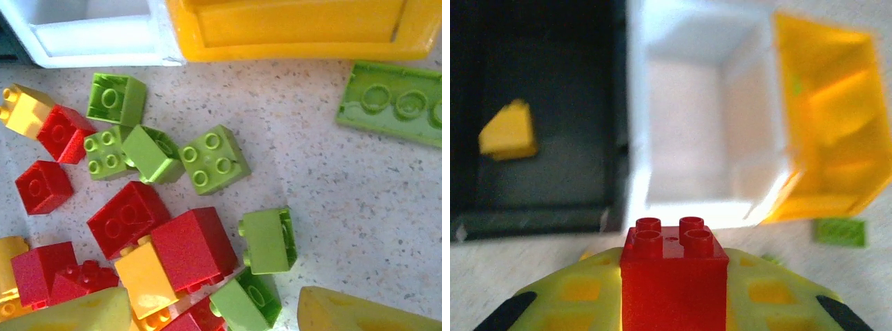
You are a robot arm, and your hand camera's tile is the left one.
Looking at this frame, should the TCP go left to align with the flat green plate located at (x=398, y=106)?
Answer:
nope
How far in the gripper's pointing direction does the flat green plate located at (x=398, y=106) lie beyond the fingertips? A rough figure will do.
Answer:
approximately 0.09 meters
